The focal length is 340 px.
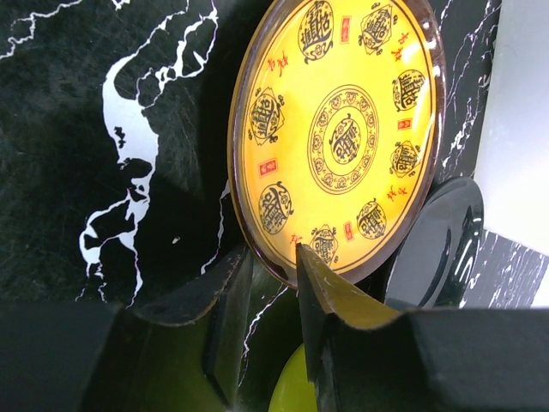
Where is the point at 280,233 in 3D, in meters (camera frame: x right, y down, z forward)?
(0.002, 0.011, 0.158)

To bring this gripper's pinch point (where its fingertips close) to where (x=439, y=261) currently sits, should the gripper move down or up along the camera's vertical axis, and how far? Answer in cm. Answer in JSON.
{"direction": "down", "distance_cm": 2.6}

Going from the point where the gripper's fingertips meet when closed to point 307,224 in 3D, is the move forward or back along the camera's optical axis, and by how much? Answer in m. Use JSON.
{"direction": "forward", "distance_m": 0.021}

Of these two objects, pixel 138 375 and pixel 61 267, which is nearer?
pixel 138 375

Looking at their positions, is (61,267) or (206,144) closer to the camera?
(61,267)

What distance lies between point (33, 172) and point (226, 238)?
0.238 ft

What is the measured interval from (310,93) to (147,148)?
77 mm

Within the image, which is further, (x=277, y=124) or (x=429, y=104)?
(x=429, y=104)

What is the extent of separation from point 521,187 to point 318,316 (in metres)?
0.251

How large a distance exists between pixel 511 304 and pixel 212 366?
2.014 feet

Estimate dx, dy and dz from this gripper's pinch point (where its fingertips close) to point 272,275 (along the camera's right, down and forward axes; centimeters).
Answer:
(0.0, 1.4, 1.8)

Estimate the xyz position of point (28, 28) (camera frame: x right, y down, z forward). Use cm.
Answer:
(-6.5, -4.7, 8.7)

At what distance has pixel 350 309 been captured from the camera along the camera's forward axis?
7.8 cm

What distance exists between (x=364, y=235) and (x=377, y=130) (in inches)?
2.36

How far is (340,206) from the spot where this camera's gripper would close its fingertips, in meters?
0.054

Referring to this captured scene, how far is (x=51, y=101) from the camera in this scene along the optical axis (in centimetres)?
9.3

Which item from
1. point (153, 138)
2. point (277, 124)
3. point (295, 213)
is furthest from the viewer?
point (295, 213)

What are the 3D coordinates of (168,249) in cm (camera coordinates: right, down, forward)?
(-4.1, 1.5, 12.8)

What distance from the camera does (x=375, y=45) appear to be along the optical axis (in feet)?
0.540

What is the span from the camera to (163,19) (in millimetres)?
106

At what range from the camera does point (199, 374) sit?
0.060 meters

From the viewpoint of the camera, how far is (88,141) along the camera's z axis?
0.334 feet

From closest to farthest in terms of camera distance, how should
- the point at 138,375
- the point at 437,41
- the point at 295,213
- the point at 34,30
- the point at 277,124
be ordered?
the point at 138,375
the point at 34,30
the point at 277,124
the point at 295,213
the point at 437,41

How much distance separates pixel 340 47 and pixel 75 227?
131mm

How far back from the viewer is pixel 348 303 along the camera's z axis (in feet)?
0.271

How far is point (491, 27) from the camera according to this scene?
9.70 inches

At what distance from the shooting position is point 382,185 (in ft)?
0.650
